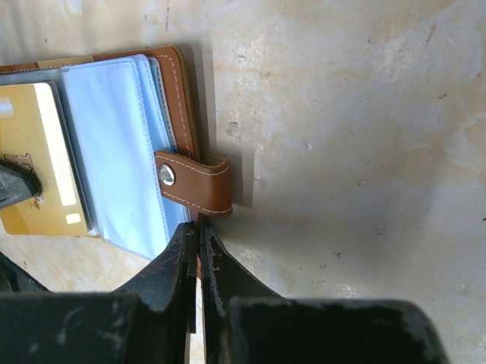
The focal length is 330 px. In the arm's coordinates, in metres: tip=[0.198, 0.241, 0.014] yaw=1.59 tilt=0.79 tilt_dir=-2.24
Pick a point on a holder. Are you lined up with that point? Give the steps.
Holder: at (178, 91)
Where the gripper would land, going straight down: (205, 225)
Gap right in the image ~ -0.002 m
Gap up in the image ~ 0.061 m
Image right, in the arm's axes = (cos(yaw), sin(yaw)) = (cos(1.59), sin(1.59)) = (-0.019, 1.000)
Image up, in the arm's axes = (-sin(yaw), cos(yaw)) = (-1.000, -0.019)
Move = gap right * image right + gap up * image up = -0.002 * (-0.019, 1.000) + 0.061 * (-1.000, -0.019) = (-0.061, -0.003) m
Goal = tip + move = (0.198, 0.241) + (-0.061, -0.003) = (0.137, 0.238) m
Distance to move = sqrt((-0.061)**2 + (-0.003)**2) = 0.061 m
Lined up (within 0.02 m)? 0.061 >= 0.02, so no
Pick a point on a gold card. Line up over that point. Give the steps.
Gold card: at (11, 152)
Where the gripper would land, going straight down: (205, 225)
Gap right in the image ~ -0.102 m
Gap up in the image ~ 0.024 m
Image right, in the arm's axes = (cos(yaw), sin(yaw)) = (cos(1.59), sin(1.59)) = (-0.019, 1.000)
Image up, in the arm's axes = (-sin(yaw), cos(yaw)) = (-1.000, -0.019)
Move = gap right * image right + gap up * image up = -0.102 * (-0.019, 1.000) + 0.024 * (-1.000, -0.019) = (-0.022, -0.102) m
Goal = tip + move = (0.198, 0.241) + (-0.022, -0.102) = (0.176, 0.139) m
Distance to move = sqrt((-0.022)**2 + (-0.102)**2) = 0.104 m
Lined up to begin with (within 0.02 m)? 0.104 >= 0.02, so no
